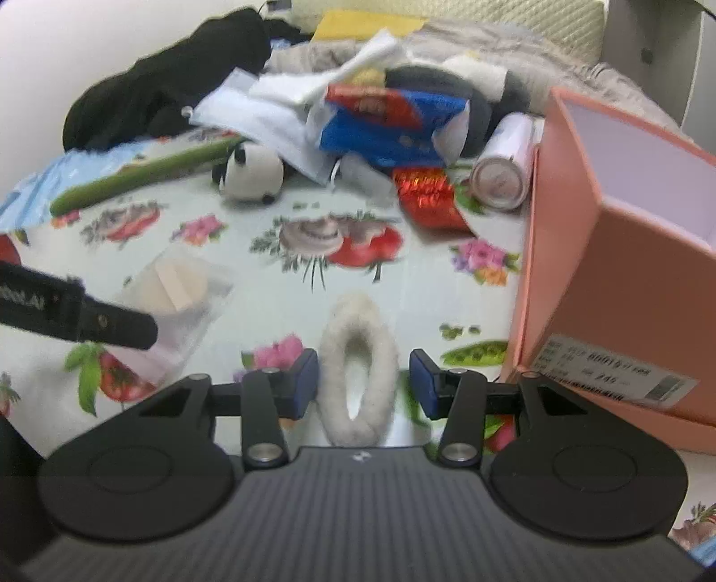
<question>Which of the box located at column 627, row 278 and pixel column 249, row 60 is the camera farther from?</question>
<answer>Pixel column 249, row 60</answer>
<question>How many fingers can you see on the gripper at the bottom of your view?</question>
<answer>There are two fingers on that gripper.</answer>
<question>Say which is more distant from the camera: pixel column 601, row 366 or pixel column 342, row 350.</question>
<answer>Pixel column 342, row 350</answer>
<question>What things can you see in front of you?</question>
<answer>I can see a fuzzy white ring, a pink box, a can, a small panda head, a long green stick, some packets and a black cloth on or around a flowery table.</answer>
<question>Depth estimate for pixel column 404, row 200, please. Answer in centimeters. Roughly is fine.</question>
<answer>29 cm</answer>
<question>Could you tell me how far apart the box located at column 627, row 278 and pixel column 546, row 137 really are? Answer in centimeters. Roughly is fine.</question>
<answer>24 cm</answer>
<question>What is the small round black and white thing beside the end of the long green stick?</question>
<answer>A toy panda head</answer>
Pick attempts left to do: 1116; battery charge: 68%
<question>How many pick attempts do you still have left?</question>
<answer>1116 pick attempts</answer>
